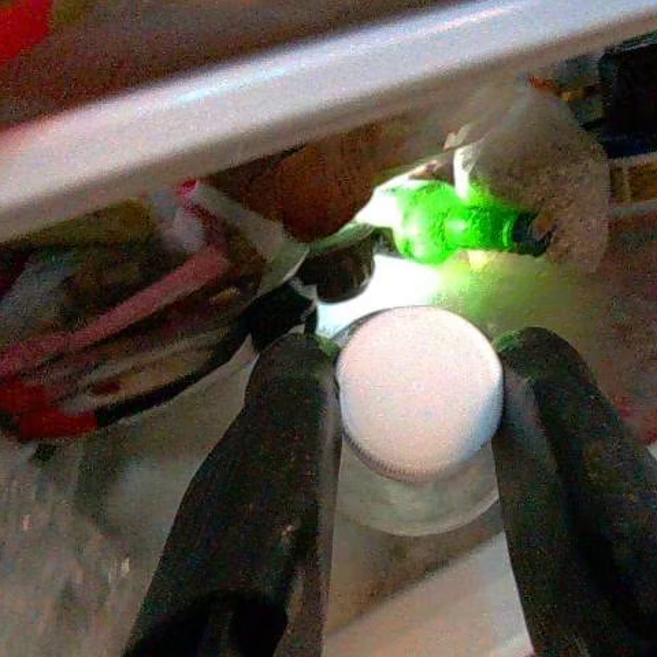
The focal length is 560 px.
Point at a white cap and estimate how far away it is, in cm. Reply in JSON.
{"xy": [418, 368], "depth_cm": 9.1}
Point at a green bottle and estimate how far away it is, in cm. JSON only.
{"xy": [442, 222], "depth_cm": 42.9}
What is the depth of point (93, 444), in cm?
33.7
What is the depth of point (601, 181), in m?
0.392
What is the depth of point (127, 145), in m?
0.068
